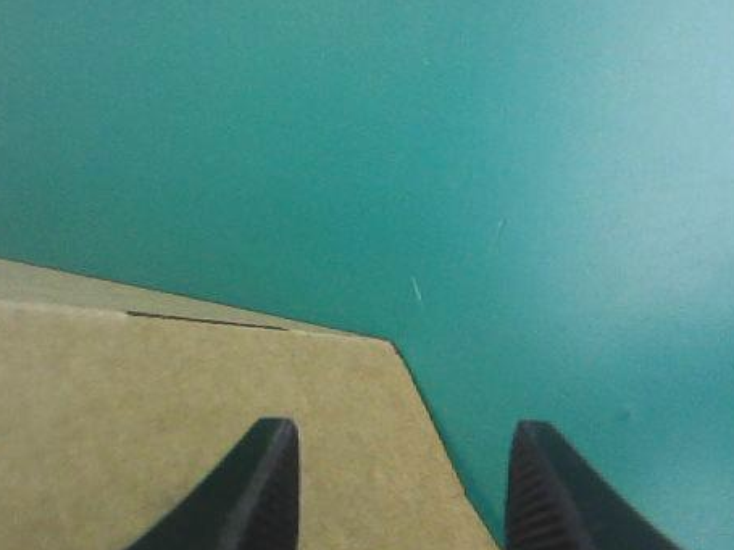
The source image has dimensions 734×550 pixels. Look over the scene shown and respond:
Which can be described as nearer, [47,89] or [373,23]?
[373,23]

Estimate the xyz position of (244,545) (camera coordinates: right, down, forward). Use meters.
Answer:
(-0.013, 0.029, 0.087)

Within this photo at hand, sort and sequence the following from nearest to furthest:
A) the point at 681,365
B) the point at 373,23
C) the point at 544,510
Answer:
the point at 544,510 → the point at 681,365 → the point at 373,23

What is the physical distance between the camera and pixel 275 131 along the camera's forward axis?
289mm

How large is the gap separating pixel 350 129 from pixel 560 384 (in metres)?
0.111

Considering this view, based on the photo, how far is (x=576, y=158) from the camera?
23.7 centimetres

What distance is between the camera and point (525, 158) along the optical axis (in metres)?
0.245

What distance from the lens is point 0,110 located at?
357mm

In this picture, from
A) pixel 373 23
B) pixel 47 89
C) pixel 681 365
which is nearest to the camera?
pixel 681 365

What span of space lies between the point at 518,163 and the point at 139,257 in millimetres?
158

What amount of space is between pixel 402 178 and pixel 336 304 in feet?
0.163

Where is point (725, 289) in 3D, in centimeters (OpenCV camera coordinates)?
(9.9, 0.4, 21.8)

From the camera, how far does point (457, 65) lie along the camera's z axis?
0.256 m

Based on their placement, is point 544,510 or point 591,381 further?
point 591,381

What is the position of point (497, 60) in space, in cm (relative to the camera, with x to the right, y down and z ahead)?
(4.1, -6.8, 24.9)

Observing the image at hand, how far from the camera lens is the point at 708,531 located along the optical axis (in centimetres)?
22.0

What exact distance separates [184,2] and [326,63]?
71mm

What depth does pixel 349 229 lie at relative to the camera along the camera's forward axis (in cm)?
27.5

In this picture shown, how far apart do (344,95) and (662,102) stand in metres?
0.105

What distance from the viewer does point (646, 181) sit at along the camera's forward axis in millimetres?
228

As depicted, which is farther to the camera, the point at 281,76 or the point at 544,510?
the point at 281,76

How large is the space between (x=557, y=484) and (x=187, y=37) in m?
0.258

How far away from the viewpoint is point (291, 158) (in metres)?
0.286
